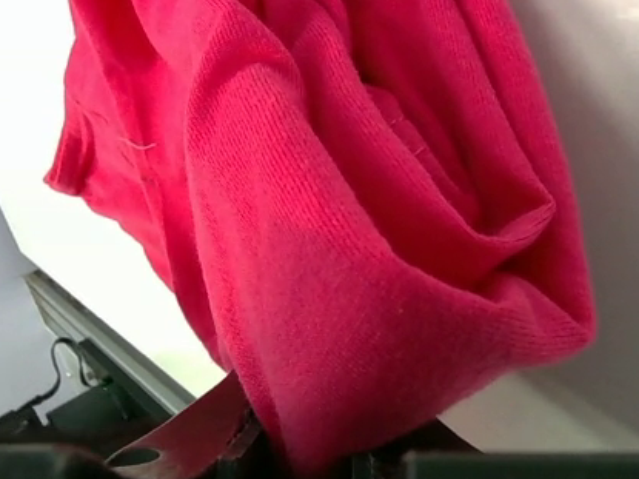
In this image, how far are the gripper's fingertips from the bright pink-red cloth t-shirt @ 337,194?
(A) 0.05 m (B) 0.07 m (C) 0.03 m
(B)
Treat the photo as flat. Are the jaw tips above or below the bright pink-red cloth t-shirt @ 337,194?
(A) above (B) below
(B)
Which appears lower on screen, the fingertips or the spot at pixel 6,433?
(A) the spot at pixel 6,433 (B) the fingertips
(A)
